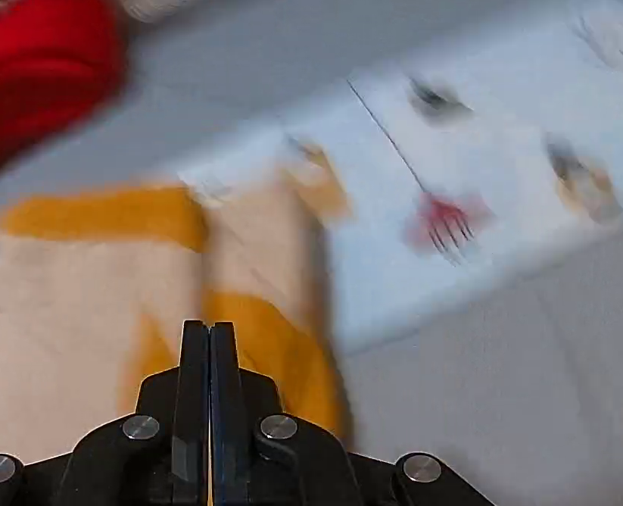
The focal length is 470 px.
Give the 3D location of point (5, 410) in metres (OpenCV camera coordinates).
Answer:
(-0.225, 0.129, 0.288)

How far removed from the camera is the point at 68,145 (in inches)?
28.77

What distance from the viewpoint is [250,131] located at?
563mm

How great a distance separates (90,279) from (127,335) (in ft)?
0.220

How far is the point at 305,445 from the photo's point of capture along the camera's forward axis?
7.9cm

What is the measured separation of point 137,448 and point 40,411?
0.905 ft

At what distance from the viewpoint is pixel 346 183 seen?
1.486ft

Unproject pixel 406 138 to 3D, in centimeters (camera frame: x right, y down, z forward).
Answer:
(10.1, -11.4, 46.6)

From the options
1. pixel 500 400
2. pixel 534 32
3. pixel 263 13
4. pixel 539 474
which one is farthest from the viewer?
pixel 263 13

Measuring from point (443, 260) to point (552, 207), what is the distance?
108 mm

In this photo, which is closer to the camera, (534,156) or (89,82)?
(534,156)

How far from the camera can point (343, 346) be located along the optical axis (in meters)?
0.345

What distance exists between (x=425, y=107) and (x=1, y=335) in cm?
47.5

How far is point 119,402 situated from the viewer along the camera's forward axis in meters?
0.277

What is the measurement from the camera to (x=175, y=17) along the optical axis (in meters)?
0.999

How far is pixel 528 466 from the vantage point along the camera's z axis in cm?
24.7

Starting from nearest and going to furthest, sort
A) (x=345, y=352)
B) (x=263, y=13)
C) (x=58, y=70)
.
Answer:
1. (x=345, y=352)
2. (x=58, y=70)
3. (x=263, y=13)

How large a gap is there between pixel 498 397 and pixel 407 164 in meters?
0.242

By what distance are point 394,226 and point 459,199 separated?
0.063m

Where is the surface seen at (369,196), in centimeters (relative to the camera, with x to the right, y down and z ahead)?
(5.5, -5.1, 43.4)

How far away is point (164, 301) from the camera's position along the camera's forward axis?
12.74 inches

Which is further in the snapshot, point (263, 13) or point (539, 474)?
point (263, 13)
